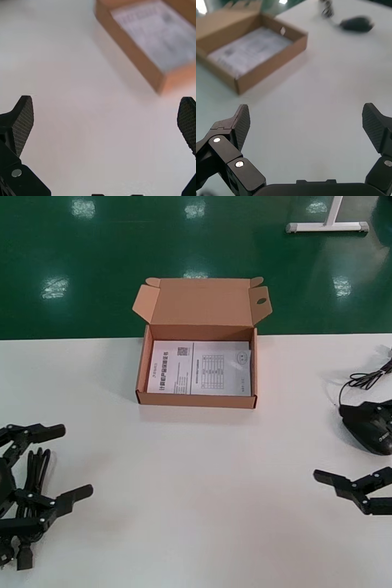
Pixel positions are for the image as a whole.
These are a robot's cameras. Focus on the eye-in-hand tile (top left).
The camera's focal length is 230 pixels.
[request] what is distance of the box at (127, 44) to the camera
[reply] 470 millimeters
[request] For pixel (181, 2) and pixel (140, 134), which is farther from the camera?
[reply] pixel (181, 2)
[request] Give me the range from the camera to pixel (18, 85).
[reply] 424 millimeters
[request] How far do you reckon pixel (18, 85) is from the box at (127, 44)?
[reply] 229 millimeters
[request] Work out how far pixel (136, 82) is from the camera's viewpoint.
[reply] 446 millimeters
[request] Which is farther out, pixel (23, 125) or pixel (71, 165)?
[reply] pixel (71, 165)
